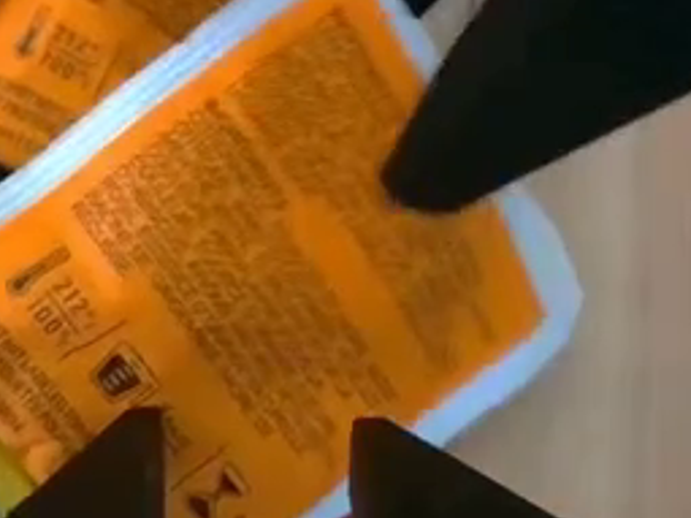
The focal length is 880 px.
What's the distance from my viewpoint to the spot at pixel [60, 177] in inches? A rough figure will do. Approx. 4 in.
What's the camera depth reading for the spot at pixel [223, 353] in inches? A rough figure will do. Approx. 4 in.
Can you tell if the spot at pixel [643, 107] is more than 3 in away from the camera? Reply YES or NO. YES.
